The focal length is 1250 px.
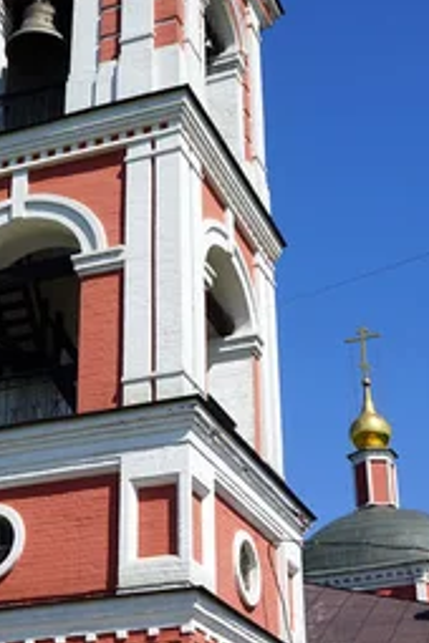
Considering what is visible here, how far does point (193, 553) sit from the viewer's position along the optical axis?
38.4 feet

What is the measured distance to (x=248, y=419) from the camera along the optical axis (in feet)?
50.6

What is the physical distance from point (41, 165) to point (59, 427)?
3.64 m

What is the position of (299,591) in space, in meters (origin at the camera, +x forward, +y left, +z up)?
(15.46, -1.05, -3.36)

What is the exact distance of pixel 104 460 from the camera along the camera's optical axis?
1232 cm

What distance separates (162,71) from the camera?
14.8 meters

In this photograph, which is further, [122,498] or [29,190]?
[29,190]

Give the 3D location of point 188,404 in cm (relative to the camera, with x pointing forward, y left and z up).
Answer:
(1210, 26, -81)

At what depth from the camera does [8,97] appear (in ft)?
51.9

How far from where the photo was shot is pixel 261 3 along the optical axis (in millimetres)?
19231

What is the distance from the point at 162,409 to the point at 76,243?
3.31 m

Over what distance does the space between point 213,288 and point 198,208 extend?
2033mm

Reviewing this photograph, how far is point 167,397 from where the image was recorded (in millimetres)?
12474

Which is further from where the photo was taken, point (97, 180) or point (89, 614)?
point (97, 180)

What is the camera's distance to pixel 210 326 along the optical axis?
16.2m

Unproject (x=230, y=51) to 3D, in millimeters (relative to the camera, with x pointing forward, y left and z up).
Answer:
(17887, -227, 3835)

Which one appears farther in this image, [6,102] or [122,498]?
[6,102]

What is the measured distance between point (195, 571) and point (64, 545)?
141 centimetres

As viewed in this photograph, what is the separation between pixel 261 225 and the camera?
16667mm

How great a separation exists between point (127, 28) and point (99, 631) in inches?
293

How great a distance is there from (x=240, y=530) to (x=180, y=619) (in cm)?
257
